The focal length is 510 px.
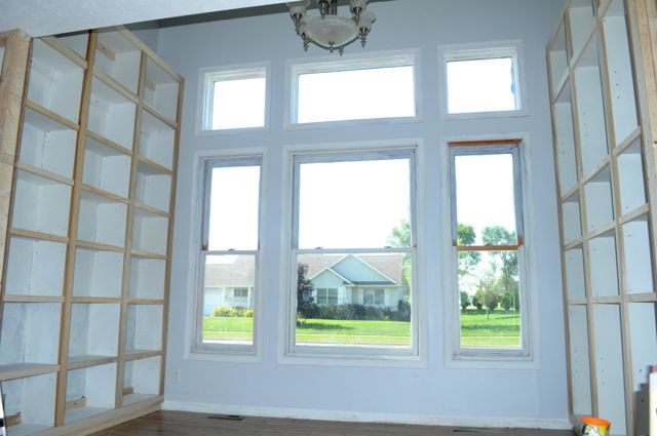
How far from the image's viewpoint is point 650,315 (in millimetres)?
2736

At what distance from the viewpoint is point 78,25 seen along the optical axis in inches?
119

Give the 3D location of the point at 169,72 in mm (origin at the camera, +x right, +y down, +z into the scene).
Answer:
(-1506, -1384, 4828)

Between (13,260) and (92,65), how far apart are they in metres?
1.53

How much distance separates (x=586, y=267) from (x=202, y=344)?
3.27 meters

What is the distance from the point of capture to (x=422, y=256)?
14.2 ft

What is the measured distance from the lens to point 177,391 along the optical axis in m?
4.57

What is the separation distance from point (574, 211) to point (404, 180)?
4.59ft

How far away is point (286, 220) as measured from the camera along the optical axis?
183 inches

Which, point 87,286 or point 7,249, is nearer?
point 7,249

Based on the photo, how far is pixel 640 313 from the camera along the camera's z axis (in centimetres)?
273

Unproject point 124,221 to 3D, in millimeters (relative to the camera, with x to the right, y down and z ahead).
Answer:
(-1688, 26, 4211)

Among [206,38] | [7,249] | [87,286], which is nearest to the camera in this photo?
[7,249]

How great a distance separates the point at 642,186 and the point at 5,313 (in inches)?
160

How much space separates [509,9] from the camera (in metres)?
4.54

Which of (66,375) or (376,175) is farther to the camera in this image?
(376,175)

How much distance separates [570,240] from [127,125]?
3756mm

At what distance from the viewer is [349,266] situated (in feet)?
15.0

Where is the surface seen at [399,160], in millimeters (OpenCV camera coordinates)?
(644, -519, 4590)

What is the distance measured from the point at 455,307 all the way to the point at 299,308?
1365 mm

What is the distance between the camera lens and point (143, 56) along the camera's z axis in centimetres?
444

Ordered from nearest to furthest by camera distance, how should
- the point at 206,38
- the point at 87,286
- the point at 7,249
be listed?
1. the point at 7,249
2. the point at 87,286
3. the point at 206,38

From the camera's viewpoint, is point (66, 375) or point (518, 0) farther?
point (518, 0)
